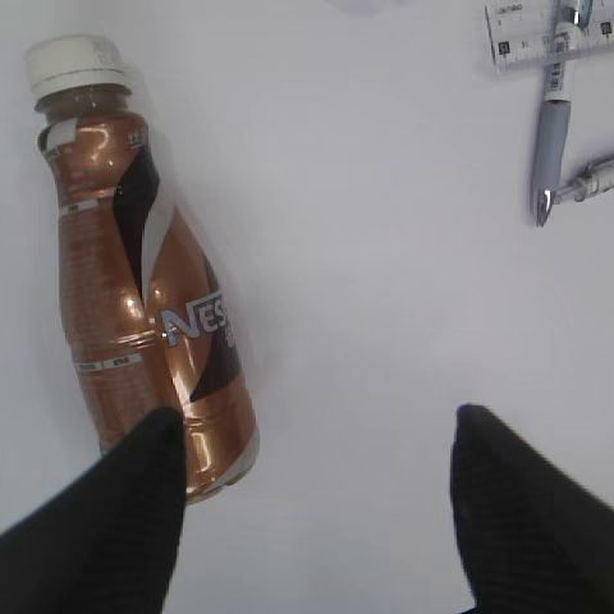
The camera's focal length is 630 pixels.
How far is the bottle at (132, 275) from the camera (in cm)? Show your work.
Physical size ≈ 16.1 cm
Edges: (62, 37), (198, 499)
Size in pixels = sqrt((198 - 62)^2 + (499 - 37)^2) = 482 px
Distance from the camera = focal length * physical size / size in pixels = 630 * 16.1 / 482 = 21.0 cm
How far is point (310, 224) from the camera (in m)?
0.27
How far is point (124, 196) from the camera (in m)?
0.21
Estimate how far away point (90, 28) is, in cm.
24.5
